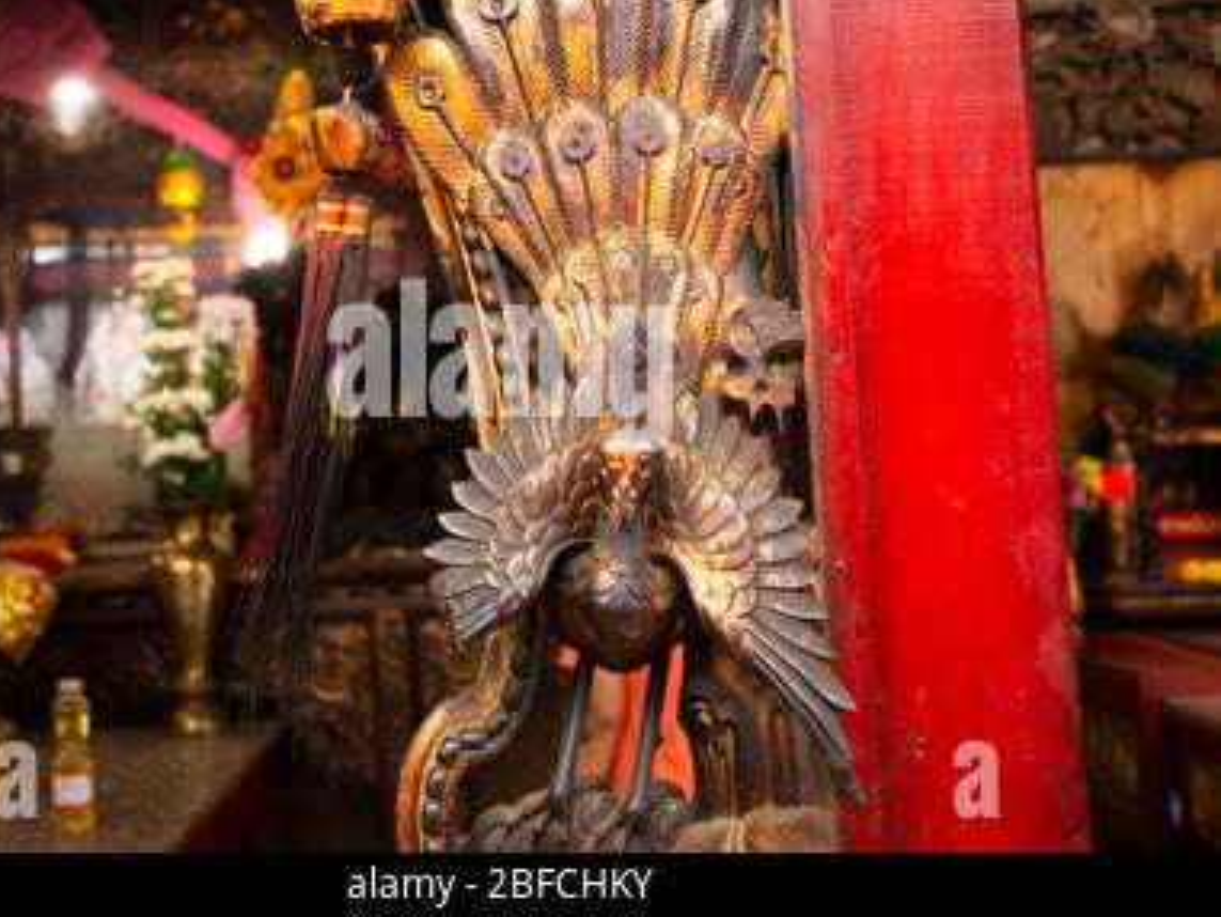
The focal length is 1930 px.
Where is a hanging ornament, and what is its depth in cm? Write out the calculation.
Pixel: (315, 399)
Endpoints: (277, 681), (347, 91)
Size in pixels = √((347 − 277)² + (681 − 91)²) = 594 px
Physical size ≈ 41.1 cm
Depth = focal length × physical size / size in pixels = 1930 × 41.1 / 594 = 133.5 cm
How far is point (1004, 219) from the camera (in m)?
1.332
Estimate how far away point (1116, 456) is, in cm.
259.5
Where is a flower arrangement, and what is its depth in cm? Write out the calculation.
Pixel: (184, 386)
Endpoints: (174, 258), (190, 508)
Size in pixels = √((190 − 174)² + (508 − 258)²) = 251 px
Physical size ≈ 35.0 cm
Depth = focal length × physical size / size in pixels = 1930 × 35.0 / 251 = 269.1 cm
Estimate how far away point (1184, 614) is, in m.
2.545
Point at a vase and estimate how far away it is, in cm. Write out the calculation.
Pixel: (193, 614)
Endpoints: (190, 511), (197, 732)
Size in pixels = √((197 − 190)² + (732 − 511)²) = 221 px
Physical size ≈ 30.7 cm
Depth = focal length × physical size / size in pixels = 1930 × 30.7 / 221 = 268.1 cm
